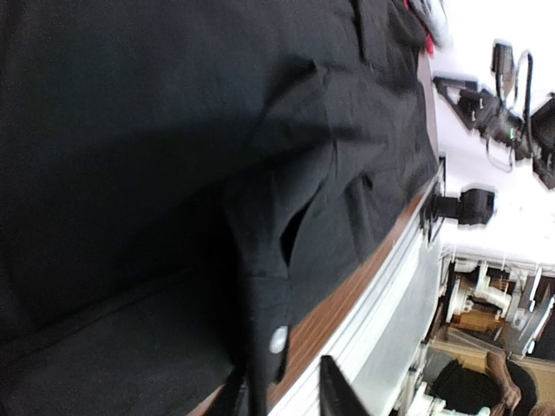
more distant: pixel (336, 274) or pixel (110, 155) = Pixel (336, 274)
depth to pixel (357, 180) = 27 cm
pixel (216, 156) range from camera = 16 cm
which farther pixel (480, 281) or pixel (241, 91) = Pixel (480, 281)
